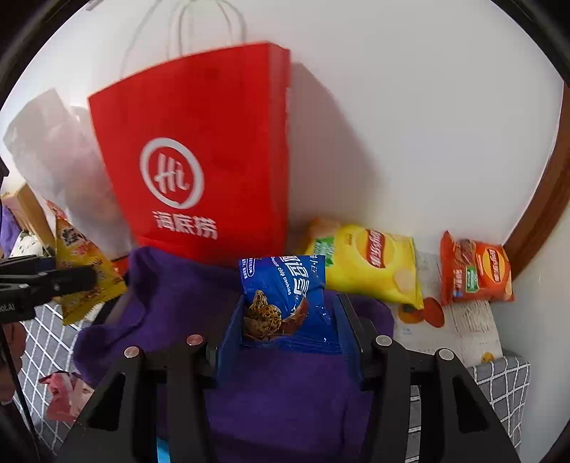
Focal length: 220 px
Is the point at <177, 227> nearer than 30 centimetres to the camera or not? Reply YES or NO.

YES

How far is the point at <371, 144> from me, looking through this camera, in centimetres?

approx. 24.8 centimetres

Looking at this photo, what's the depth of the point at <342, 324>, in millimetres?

approx. 97 millimetres

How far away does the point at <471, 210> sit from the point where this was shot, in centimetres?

approx. 27.5 centimetres

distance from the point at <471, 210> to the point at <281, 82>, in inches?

approx. 13.6 inches

